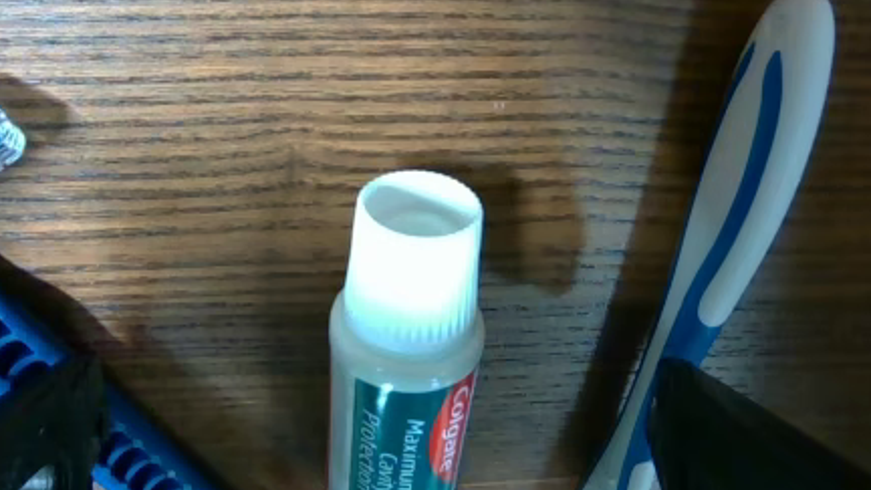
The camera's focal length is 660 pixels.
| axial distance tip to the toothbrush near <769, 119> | 0.7 cm. |
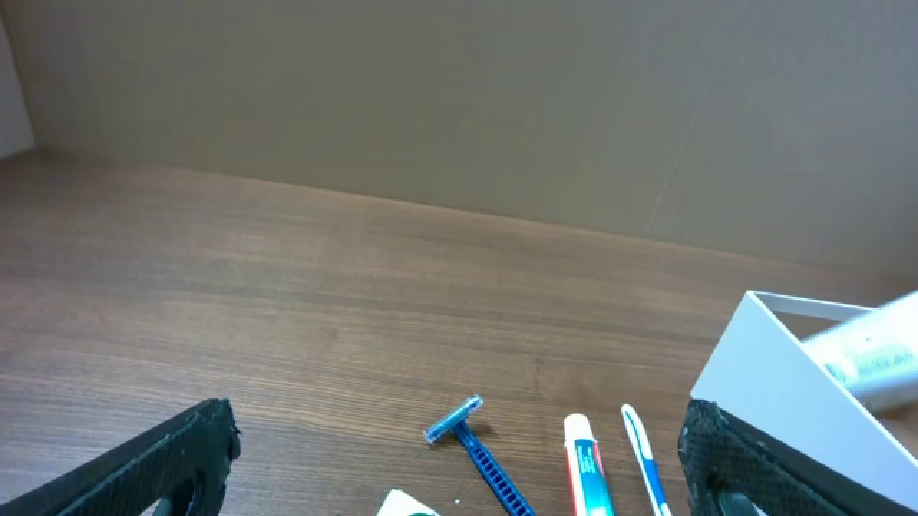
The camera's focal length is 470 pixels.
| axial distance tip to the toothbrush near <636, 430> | 16.2 cm. |
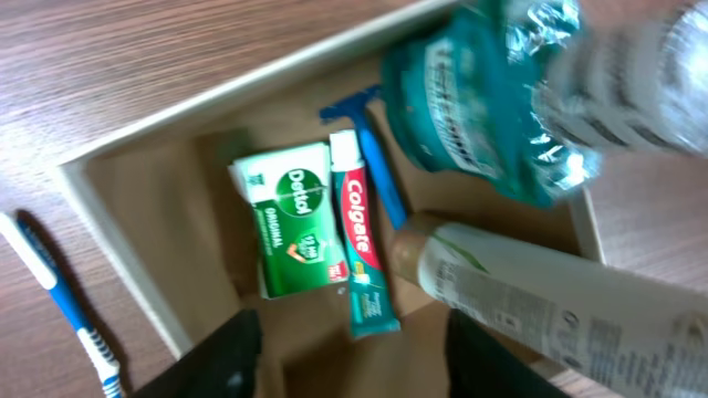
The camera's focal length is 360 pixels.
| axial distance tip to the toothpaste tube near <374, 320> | 12.1 cm. |
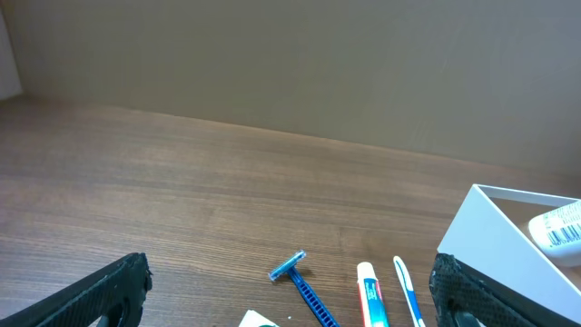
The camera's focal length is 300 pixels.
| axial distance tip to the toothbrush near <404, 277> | 15.6 cm. |
